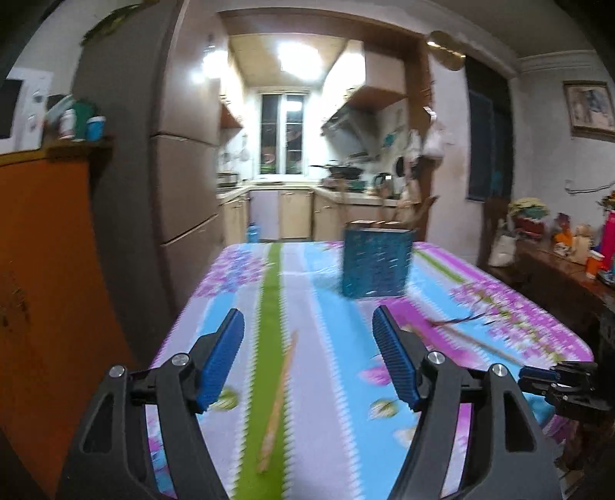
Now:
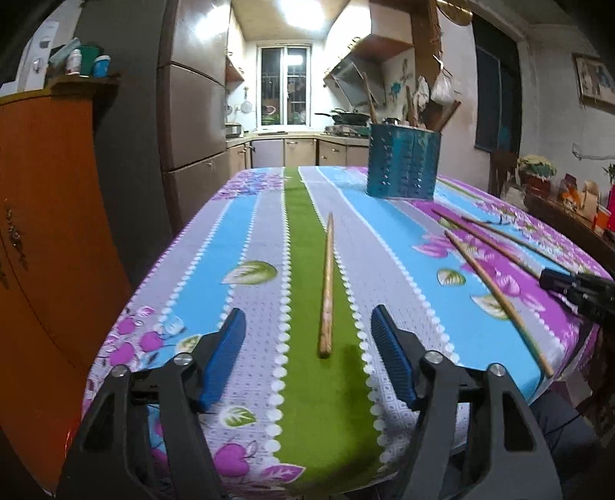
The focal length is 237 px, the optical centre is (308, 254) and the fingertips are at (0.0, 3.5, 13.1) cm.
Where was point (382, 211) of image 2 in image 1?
[346, 321]
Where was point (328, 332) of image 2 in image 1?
[265, 459]
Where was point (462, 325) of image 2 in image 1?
[373, 462]
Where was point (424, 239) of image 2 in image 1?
[374, 361]
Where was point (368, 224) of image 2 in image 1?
[326, 343]
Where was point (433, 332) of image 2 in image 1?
[346, 473]
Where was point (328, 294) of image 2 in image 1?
[269, 429]
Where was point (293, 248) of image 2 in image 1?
[257, 372]
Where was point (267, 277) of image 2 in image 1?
[231, 406]
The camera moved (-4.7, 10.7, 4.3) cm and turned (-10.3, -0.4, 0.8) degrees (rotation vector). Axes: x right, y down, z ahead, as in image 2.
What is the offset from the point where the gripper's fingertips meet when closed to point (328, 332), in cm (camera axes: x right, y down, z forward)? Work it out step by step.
In image 1: (265, 459)
Lens distortion: too large to triangulate
Estimated depth ≈ 13.9 cm
Right of the camera ≈ 1.2 cm
Down from the camera ≈ 4.8 cm
Offset = (right, down, depth) - fingertips = (1.2, 4.8, 13.9) - (0.0, 3.5, 13.1) = (1.2, 1.3, 0.8) cm
Is that point where the fingertips would close? maybe
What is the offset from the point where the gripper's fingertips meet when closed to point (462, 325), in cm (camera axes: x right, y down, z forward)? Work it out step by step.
In image 1: (373, 462)
Lens distortion: noticeable, but triangulation still works here
With the camera's turn undone = (373, 462) rotated by (10.3, 0.4, -0.8) degrees = (369, 396)
Disparity in x = 369 - 462 = -93 px
Pixels from centre = 369 - 308 = 61 px
Depth = (focal length * move right - pixels from centre * move ahead) / disparity = (237 * (-4.7) - 61 * 4.3) / (-93) = (-1113.9 - 262.3) / (-93) = -1376.2 / (-93) = 14.8 cm
Right of the camera ≈ 11.8 cm
Down from the camera ≈ 5.4 cm
Offset = (right, down, depth) - fingertips = (11.8, 5.4, 14.8) - (0.0, 3.5, 13.1) = (11.8, 1.9, 1.7) cm
Is that point where the fingertips would close? no
